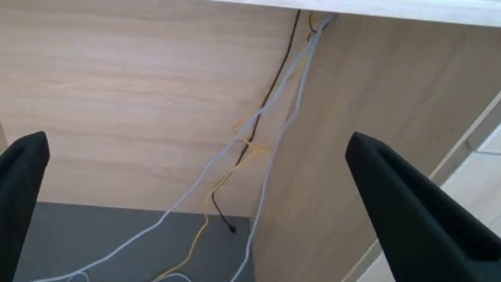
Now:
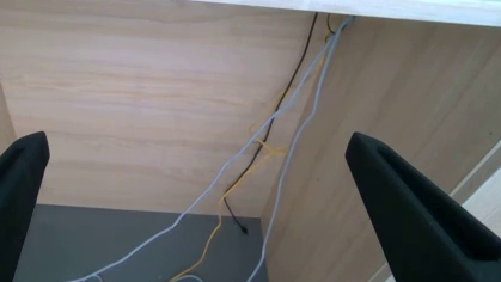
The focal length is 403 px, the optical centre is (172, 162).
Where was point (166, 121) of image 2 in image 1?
[152, 119]
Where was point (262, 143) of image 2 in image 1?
[247, 142]
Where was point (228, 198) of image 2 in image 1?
[216, 197]
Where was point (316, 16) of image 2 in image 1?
[298, 14]
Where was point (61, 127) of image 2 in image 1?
[48, 124]
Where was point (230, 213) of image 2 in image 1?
[218, 212]
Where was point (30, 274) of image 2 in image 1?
[17, 270]
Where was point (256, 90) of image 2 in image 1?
[241, 88]
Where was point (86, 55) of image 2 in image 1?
[71, 52]
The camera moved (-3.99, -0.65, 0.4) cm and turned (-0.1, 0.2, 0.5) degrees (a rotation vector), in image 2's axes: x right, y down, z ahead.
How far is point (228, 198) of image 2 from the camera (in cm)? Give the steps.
Same point in image 1: (216, 197)
Lens distortion: small
With the camera's turn undone = (216, 197) rotated by (0.1, -0.2, -0.5) degrees = (215, 196)
Disparity in x = 215 − 228 = -13 px
Pixels from centre = 215 − 172 = 43 px
Depth = (focal length × move right − pixels from centre × move ahead) ÷ disparity = (403 × (-3.99) − 43 × 0.4) ÷ (-13) = (-1607.97 − 17.2) ÷ (-13) = -1625.17 ÷ (-13) = 125.0 cm
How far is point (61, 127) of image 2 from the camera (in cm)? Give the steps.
Same point in image 1: (48, 124)
Lens distortion: small
With the camera's turn undone = (48, 124) rotated by (0.1, -0.2, -0.5) degrees = (46, 124)
Disparity in x = 46 − 61 = -15 px
Pixels from centre = 46 − 172 = -126 px
Depth = (focal length × move right − pixels from centre × move ahead) ÷ disparity = (403 × (-3.99) − (-126) × 0.4) ÷ (-15) = (-1607.97 − (-50.4)) ÷ (-15) = -1557.57 ÷ (-15) = 103.8 cm
